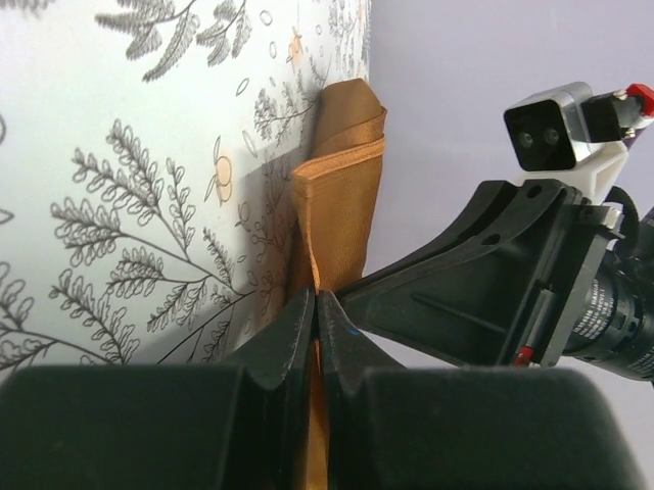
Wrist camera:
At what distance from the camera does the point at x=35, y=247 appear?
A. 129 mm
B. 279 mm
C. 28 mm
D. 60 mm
D
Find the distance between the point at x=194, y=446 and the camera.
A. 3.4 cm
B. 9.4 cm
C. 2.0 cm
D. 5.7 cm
A
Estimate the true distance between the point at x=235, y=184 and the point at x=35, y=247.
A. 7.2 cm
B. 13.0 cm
A
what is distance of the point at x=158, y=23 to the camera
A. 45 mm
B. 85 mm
B
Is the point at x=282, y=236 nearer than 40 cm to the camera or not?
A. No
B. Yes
B
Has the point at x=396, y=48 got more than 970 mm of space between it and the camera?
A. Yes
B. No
B
